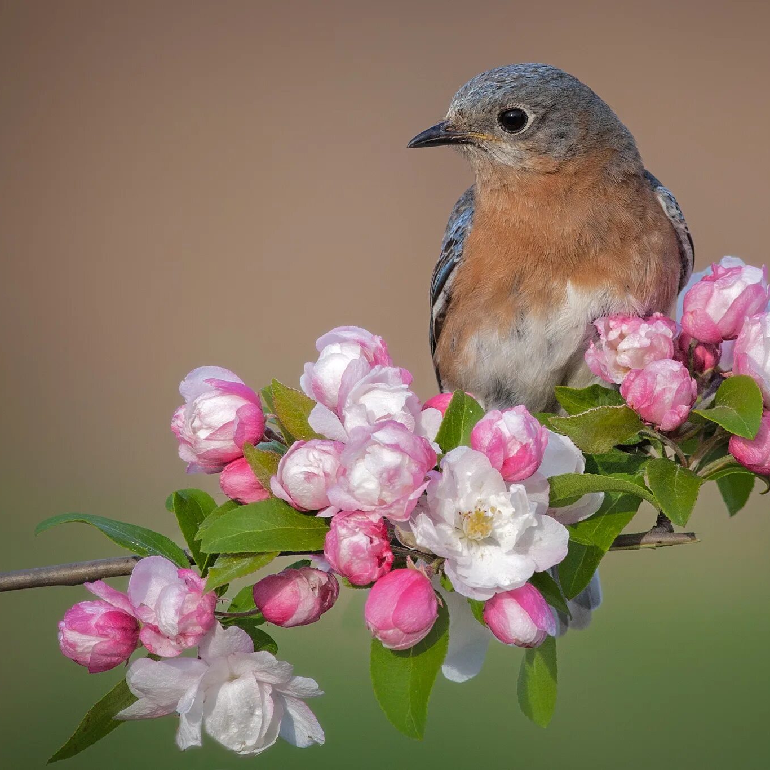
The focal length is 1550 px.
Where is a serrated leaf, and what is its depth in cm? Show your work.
Location: (124, 536)
Opposite edges: (50, 516), (187, 557)
Span in pixels = √((187 - 50)² + (557 - 516)²) = 143 px
Real span ≈ 3.9 cm
Depth = focal length · real span / span in pixels = 1550 · 3.9 / 143 = 42.3 cm
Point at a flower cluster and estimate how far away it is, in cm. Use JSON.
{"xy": [457, 506], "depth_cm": 38.5}
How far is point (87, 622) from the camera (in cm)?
39.8
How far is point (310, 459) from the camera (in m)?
0.390
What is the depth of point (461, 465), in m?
0.384
